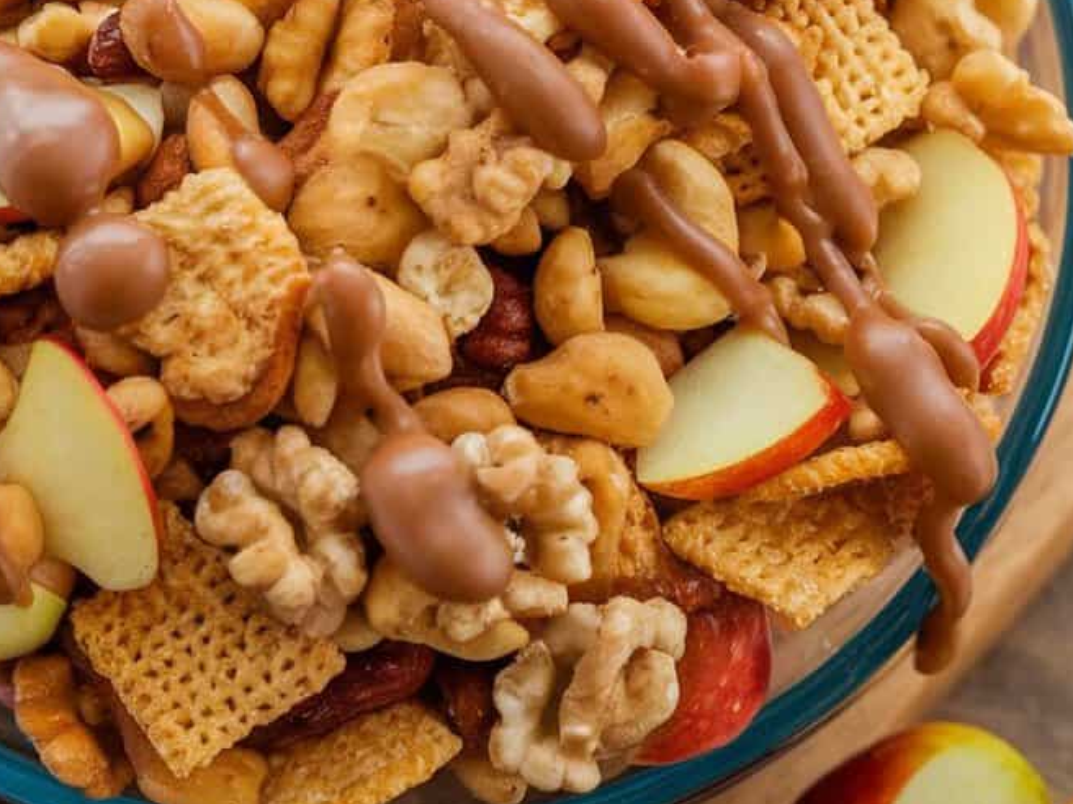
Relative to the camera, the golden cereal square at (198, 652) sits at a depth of 35.2 centimeters.
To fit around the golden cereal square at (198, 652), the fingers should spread 2.5 centimeters.
